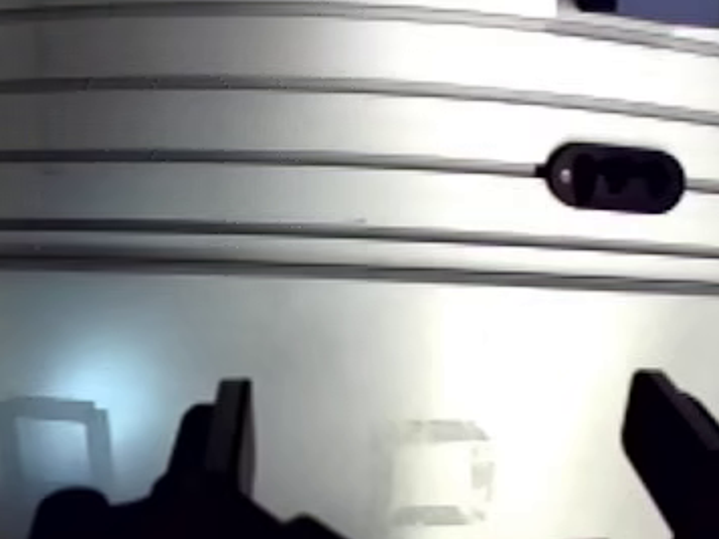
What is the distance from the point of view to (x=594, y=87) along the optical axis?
50.4cm

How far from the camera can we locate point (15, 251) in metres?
0.52

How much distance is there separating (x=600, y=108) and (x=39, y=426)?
0.48 metres

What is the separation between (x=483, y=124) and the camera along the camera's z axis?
51.1cm

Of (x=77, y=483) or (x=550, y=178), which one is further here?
(x=77, y=483)

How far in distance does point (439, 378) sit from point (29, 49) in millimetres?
370

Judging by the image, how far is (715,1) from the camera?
419 millimetres

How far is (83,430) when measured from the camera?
0.56 metres

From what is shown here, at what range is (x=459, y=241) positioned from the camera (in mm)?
540

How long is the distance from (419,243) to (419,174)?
0.05 meters

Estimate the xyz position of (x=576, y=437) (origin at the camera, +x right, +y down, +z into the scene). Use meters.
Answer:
(0.170, 0.129, 0.578)

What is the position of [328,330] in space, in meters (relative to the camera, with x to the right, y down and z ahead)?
(-0.022, 0.042, 0.538)

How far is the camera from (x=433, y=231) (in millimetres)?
537

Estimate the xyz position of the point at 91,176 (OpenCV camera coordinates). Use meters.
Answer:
(-0.183, -0.065, 0.510)

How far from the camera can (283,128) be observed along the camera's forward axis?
0.51 meters

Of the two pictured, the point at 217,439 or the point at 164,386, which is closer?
the point at 217,439

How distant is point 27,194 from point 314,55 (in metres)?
0.22

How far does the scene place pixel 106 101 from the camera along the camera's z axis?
0.49 m

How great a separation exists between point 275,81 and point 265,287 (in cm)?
13.9

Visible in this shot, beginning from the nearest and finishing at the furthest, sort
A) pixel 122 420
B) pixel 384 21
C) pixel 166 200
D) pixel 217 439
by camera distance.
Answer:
1. pixel 217 439
2. pixel 384 21
3. pixel 166 200
4. pixel 122 420

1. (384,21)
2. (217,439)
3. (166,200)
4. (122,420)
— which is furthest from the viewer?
(122,420)

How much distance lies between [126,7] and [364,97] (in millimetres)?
170

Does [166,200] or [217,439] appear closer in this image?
[217,439]
